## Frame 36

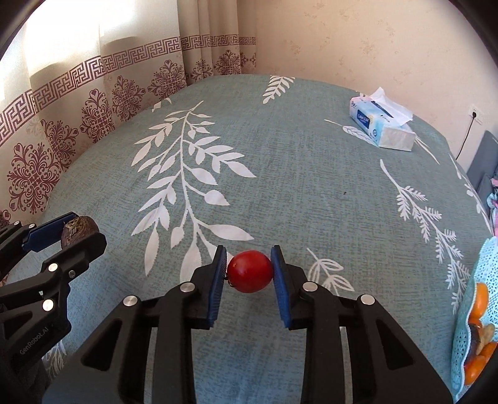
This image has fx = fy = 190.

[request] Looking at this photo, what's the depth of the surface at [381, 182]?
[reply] approximately 20.4 centimetres
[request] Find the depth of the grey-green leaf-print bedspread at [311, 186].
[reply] approximately 20.4 centimetres
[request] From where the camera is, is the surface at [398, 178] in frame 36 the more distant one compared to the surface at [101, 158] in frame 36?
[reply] no
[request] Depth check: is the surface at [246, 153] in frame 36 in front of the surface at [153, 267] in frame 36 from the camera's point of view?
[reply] no
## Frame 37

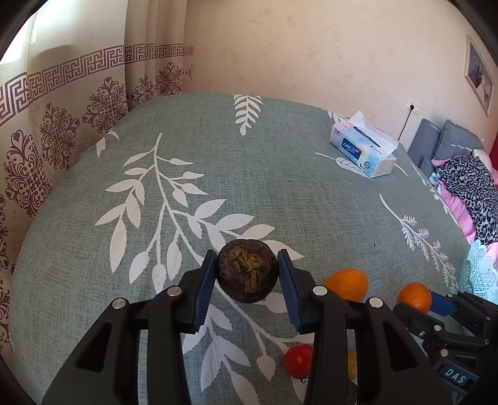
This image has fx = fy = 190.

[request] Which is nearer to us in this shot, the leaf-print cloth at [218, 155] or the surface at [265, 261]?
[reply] the surface at [265, 261]
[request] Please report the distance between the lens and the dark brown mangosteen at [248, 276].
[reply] approximately 10.5 centimetres
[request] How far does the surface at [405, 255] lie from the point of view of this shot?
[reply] approximately 18.5 centimetres
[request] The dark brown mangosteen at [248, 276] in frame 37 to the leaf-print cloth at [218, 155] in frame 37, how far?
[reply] approximately 19.4 centimetres
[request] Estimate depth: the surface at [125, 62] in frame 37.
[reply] approximately 28.4 centimetres
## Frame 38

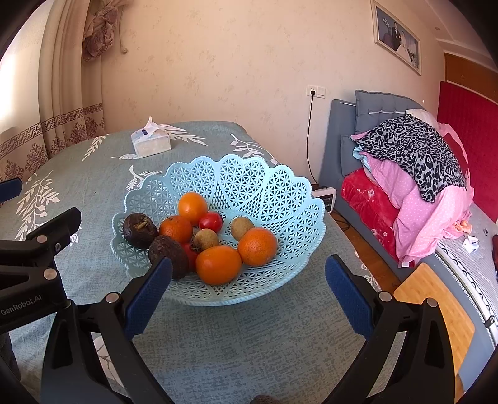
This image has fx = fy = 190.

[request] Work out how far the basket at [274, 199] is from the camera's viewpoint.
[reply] approximately 24.3 centimetres
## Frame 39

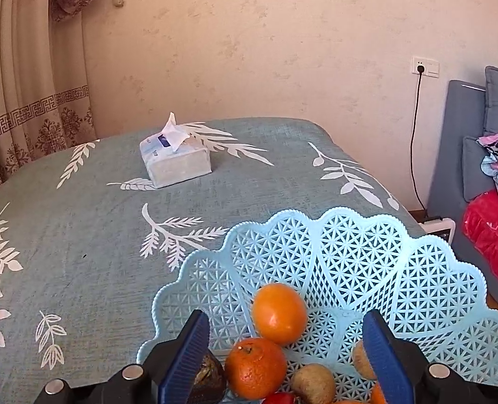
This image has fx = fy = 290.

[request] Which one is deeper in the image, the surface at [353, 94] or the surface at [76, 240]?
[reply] the surface at [353, 94]
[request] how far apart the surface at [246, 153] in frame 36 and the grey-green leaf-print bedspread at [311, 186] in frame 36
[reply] approximately 9.5 centimetres
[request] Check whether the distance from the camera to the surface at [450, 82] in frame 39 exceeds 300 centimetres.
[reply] no
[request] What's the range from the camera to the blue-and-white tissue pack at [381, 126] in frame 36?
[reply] approximately 23.1 centimetres
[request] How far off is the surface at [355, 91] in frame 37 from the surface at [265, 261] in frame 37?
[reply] approximately 124.5 centimetres
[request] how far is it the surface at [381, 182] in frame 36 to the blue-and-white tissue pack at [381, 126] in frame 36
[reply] approximately 10.8 centimetres
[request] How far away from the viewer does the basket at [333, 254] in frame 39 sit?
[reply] approximately 22.0 centimetres
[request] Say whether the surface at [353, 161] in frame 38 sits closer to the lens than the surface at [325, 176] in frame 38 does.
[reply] yes
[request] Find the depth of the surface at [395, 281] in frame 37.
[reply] approximately 16.0 centimetres
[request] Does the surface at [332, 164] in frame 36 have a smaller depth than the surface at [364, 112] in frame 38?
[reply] yes
